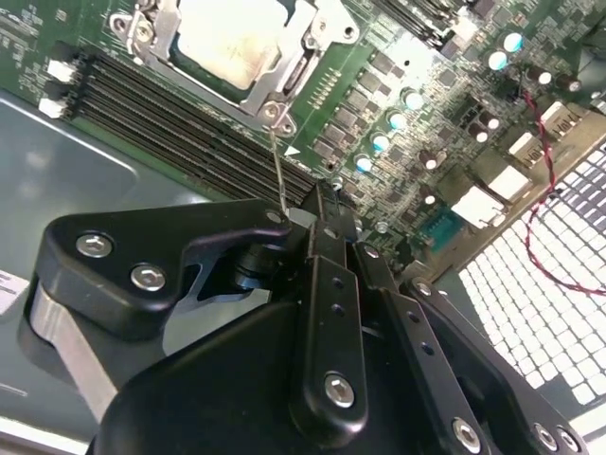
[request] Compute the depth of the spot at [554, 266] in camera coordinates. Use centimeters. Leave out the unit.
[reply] 15.7
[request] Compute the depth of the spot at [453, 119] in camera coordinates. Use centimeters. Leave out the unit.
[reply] 19.7
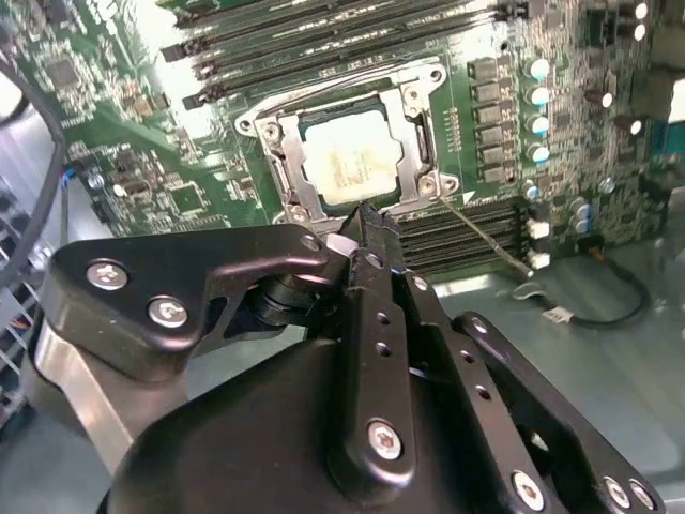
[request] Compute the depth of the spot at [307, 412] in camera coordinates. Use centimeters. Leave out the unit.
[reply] 6.9
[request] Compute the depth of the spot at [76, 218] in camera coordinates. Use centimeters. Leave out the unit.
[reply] 25.1
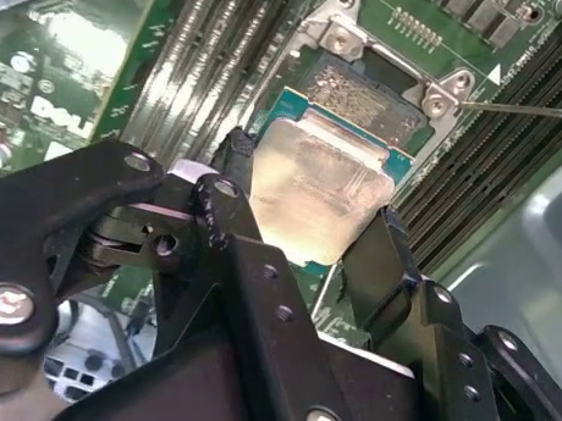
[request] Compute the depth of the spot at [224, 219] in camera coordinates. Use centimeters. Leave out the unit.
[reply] 10.1
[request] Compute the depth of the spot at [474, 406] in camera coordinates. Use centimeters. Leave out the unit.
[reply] 8.1
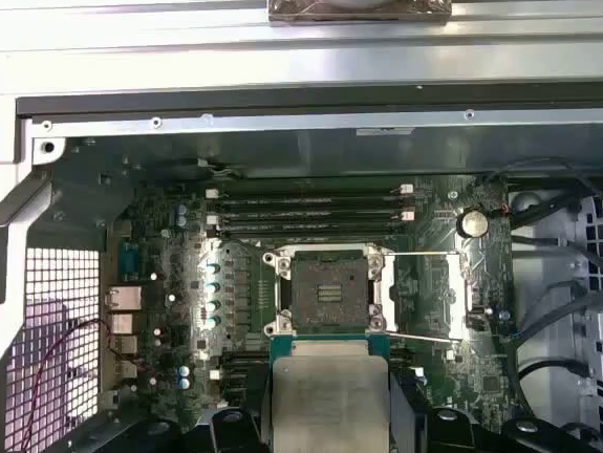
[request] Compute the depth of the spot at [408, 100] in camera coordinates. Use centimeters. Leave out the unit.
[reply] 18.2
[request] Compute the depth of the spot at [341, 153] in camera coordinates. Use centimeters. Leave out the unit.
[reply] 26.8
